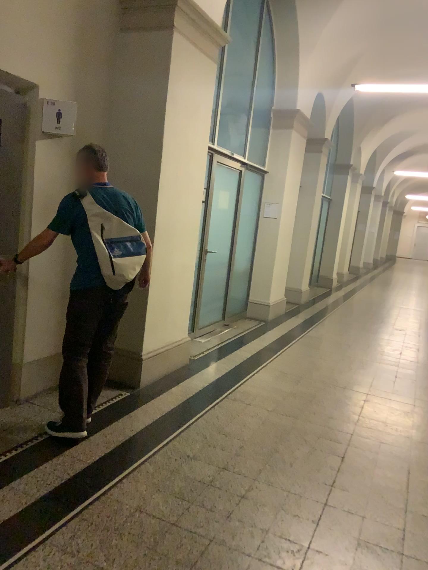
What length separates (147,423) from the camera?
10.6 feet

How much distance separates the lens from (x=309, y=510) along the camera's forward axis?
2.46 m

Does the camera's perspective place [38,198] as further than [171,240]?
No

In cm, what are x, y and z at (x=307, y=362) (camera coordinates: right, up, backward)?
(99, -89, -498)

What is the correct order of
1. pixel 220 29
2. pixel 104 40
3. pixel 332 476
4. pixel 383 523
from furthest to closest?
1. pixel 220 29
2. pixel 104 40
3. pixel 332 476
4. pixel 383 523

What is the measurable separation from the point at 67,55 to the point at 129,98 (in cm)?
60

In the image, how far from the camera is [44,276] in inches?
135

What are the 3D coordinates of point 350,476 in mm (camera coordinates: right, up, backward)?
(819, -1184, -2834)

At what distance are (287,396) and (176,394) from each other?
37.7 inches

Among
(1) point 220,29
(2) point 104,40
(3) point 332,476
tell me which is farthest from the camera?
(1) point 220,29

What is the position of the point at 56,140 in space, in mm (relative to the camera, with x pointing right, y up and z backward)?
(-1088, 958, -3275)

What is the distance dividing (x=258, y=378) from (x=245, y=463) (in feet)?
5.13

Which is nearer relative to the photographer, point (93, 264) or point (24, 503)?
point (24, 503)

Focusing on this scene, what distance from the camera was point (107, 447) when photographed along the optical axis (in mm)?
2820

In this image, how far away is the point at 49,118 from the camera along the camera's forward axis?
3184 millimetres

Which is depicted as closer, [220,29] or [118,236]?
[118,236]

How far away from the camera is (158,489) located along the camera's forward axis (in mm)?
2477

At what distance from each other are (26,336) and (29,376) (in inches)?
12.3

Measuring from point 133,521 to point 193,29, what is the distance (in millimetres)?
3499

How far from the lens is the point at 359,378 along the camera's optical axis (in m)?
4.65

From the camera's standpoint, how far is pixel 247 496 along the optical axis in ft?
8.23

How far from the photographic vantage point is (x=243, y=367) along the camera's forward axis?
183 inches

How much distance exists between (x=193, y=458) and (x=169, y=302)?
1673 millimetres
